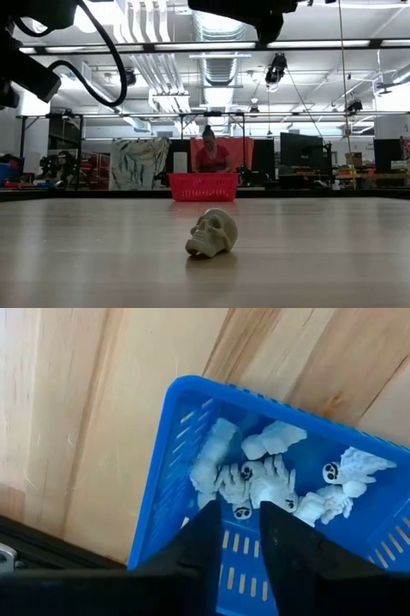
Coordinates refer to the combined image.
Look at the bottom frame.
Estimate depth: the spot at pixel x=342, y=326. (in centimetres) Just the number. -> 12.2
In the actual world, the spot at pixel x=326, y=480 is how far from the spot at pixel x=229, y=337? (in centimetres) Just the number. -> 9.2
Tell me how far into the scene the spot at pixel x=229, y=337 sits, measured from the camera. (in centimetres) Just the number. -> 13.3
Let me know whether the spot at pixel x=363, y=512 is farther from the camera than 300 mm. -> No
